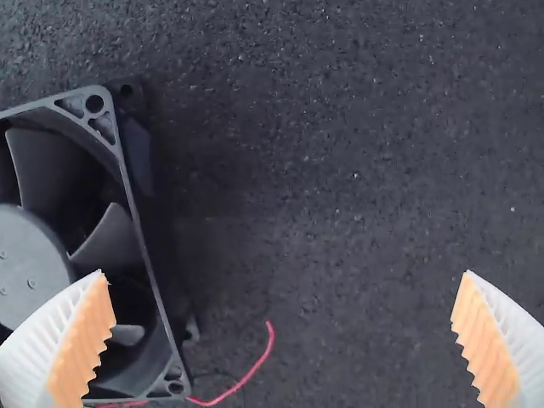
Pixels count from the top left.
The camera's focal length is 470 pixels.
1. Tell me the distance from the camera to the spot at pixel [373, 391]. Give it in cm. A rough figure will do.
The z-distance from the camera to the spot at pixel [373, 391] is 17 centimetres.
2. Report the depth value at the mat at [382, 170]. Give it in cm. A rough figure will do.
The camera sees the mat at [382, 170] at a depth of 14 centimetres.
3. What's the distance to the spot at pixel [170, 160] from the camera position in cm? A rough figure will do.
The distance between the lens and the spot at pixel [170, 160] is 14 centimetres.
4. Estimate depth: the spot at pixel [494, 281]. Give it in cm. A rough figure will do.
In this image, the depth of the spot at pixel [494, 281] is roughly 16 centimetres.
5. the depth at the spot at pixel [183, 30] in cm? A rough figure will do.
In this image, the depth of the spot at pixel [183, 30] is roughly 12 centimetres.
